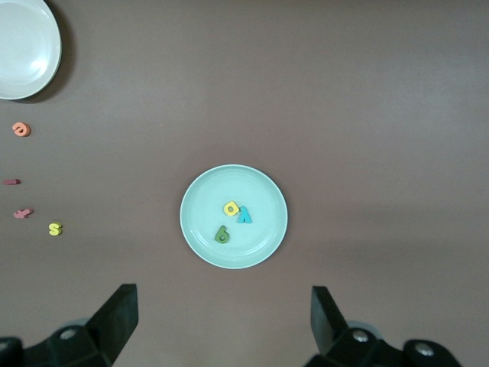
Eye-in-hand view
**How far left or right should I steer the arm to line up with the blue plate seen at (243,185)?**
Right by 0.009 m

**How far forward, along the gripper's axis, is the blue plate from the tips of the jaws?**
About 0.393 m

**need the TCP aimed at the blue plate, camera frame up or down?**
Up

